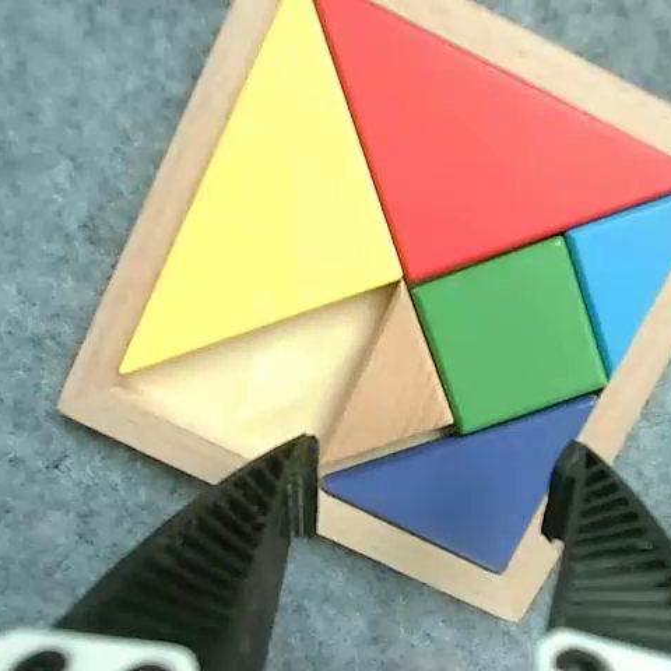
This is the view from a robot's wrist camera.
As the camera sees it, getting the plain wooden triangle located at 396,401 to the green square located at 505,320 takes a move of 0.9 inches to the right, 0.7 inches up and 0.1 inches back.
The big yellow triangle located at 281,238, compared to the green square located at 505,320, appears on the left side in the image.
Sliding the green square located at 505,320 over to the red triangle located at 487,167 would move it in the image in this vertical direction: up.
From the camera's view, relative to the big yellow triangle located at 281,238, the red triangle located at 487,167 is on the right.
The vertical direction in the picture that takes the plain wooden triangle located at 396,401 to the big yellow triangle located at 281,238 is up.
